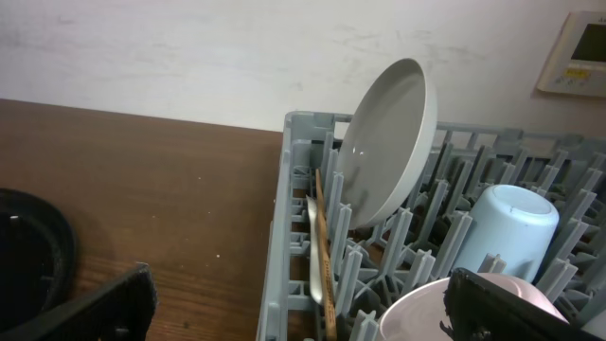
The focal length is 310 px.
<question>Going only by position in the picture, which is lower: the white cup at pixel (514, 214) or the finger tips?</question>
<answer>the finger tips</answer>
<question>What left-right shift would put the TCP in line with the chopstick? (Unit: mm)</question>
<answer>right 22mm</answer>
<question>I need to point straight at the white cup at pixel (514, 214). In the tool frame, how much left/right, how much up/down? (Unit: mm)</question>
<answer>right 174mm / down 65mm</answer>
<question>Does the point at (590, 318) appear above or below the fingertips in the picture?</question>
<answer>below</answer>
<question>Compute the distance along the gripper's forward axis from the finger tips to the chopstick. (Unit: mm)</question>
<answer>~187mm</answer>
